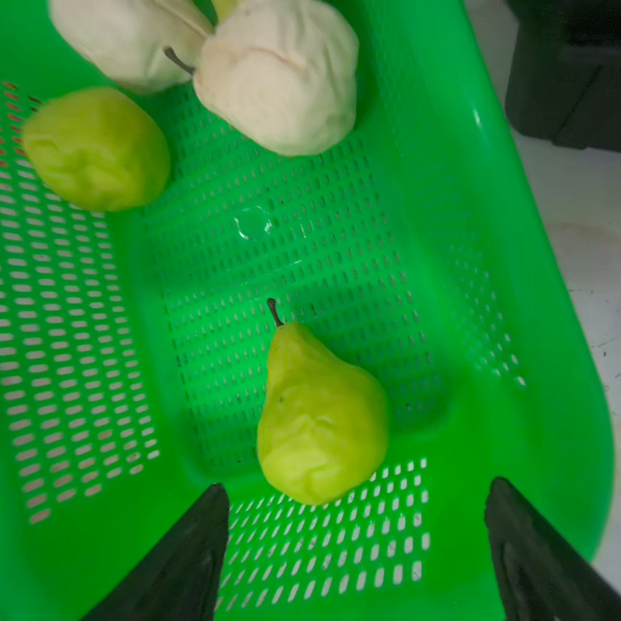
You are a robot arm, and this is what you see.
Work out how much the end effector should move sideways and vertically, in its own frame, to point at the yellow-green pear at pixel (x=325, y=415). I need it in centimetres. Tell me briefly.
Go 1.4 centimetres to the left and 2.2 centimetres down.

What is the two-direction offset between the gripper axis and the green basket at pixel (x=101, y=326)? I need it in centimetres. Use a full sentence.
The gripper should go 16.2 centimetres to the left and 2.3 centimetres down.

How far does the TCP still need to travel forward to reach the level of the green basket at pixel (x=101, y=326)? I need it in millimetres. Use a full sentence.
The axial distance from the jaws to the green basket at pixel (x=101, y=326) is 127 millimetres.

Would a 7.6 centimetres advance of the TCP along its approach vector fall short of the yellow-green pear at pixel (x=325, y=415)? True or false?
False

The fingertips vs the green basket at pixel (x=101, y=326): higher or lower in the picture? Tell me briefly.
The fingertips are lower in the picture.

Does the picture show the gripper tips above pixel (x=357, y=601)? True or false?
True.

